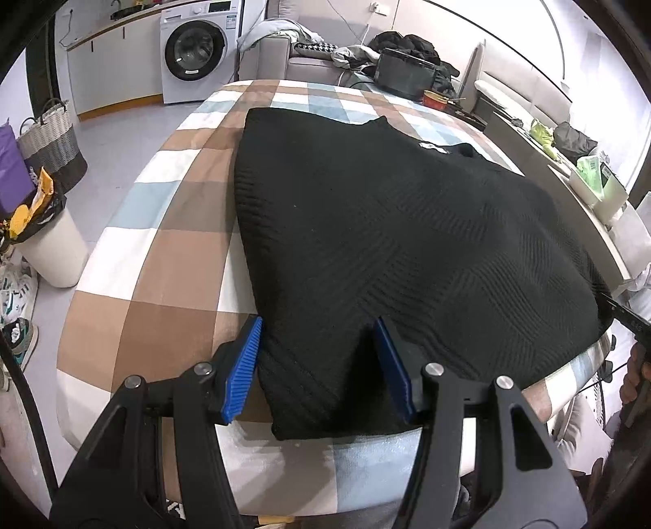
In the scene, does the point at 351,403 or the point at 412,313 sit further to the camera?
the point at 412,313

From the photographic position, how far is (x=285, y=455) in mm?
95

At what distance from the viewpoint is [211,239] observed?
0.563 ft

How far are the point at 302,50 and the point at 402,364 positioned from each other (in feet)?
6.559

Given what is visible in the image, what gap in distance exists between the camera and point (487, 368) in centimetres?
11.3

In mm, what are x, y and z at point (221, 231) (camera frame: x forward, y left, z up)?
(177, 72, 18)

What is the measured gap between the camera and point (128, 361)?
10.6cm

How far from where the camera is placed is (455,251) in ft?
0.529

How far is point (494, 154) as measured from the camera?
0.432 meters

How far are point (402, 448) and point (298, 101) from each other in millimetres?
477

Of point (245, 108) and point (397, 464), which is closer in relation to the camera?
point (397, 464)

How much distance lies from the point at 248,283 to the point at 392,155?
194 mm

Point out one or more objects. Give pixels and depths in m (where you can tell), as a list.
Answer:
- small white label [433, 146]
- garment [399, 244]: 0.158 m

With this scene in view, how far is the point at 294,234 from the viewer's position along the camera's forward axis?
0.475 ft

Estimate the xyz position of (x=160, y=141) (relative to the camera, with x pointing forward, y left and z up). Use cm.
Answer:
(128.1, 102.9, 74.6)

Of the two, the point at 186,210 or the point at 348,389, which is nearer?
the point at 348,389

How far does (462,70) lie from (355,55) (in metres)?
1.943

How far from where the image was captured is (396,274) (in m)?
0.143
